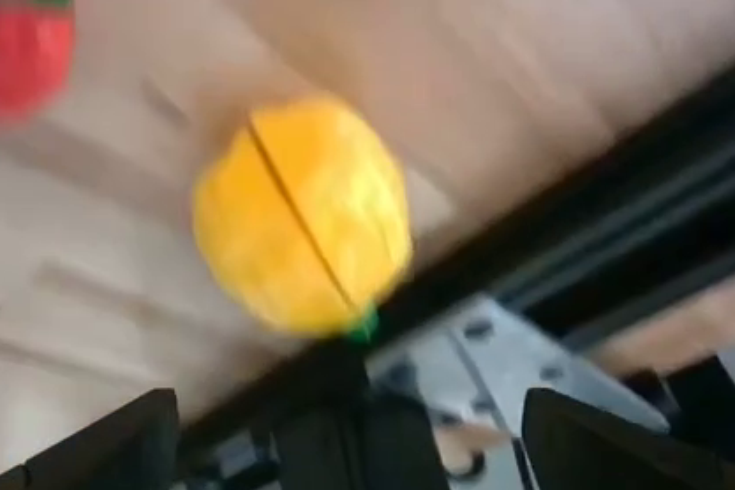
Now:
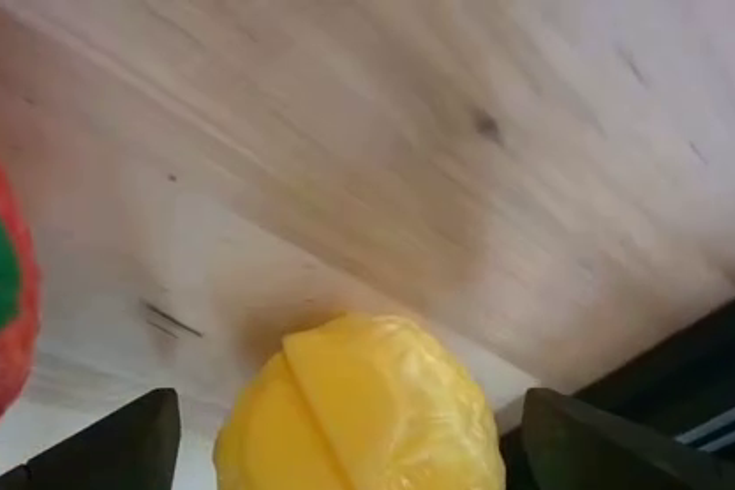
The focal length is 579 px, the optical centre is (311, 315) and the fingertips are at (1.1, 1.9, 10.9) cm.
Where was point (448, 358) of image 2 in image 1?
[372, 137]
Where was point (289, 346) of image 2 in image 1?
[254, 118]
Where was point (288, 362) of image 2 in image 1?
[252, 129]
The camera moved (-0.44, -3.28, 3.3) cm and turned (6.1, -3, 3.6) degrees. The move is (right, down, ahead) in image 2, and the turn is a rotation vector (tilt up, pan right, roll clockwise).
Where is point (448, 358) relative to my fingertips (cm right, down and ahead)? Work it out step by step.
In image 1: (372, 137)
Lens distortion: small
With the camera's turn undone = (372, 137) rotated by (-6.1, 3, -3.6) degrees = (392, 197)
Disparity in y = 197 - 358 = -161 px
Pixels from centre = 197 - 315 = -118 px
Depth = (focal length · move down - pixels from centre · move ahead) / disparity = (579 · (-3.28) - (-118) · 3.3) / (-161) = (-1899.12 - (-389.4)) / (-161) = -1509.72 / (-161) = 9.4 cm
Right of the camera = (x - centre x) · depth / focal length = (448 - 311) · 9.4 / 579 = 2.2 cm
Down from the camera = (y - centre y) · depth / focal length = (358 - 315) · 9.4 / 579 = 0.7 cm
From the fingertips = (right, down, depth) - fingertips = (2.2, 0.7, 9.4) - (1.1, 1.9, 10.9) = (1.1, -1.2, -1.5) cm
Between the fingers? maybe
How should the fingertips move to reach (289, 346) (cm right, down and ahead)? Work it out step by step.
In image 1: (254, 118)
Lens distortion: small
With the camera's turn undone = (254, 118) rotated by (-6.1, 3, -3.6) degrees = (276, 188)
Disparity in y = 188 - 346 = -158 px
Pixels from centre = 188 - 315 = -127 px
Depth = (focal length · move down - pixels from centre · move ahead) / disparity = (579 · (-3.28) - (-127) · 3.3) / (-158) = (-1899.12 - (-419.1)) / (-158) = -1480.02 / (-158) = 9.4 cm
Right of the camera = (x - centre x) · depth / focal length = (289 - 311) · 9.4 / 579 = -0.4 cm
Down from the camera = (y - centre y) · depth / focal length = (346 - 315) · 9.4 / 579 = 0.5 cm
From the fingertips = (right, down, depth) - fingertips = (-0.4, 0.5, 9.4) - (1.1, 1.9, 10.9) = (-1.5, -1.4, -1.5) cm
Between the fingers? no
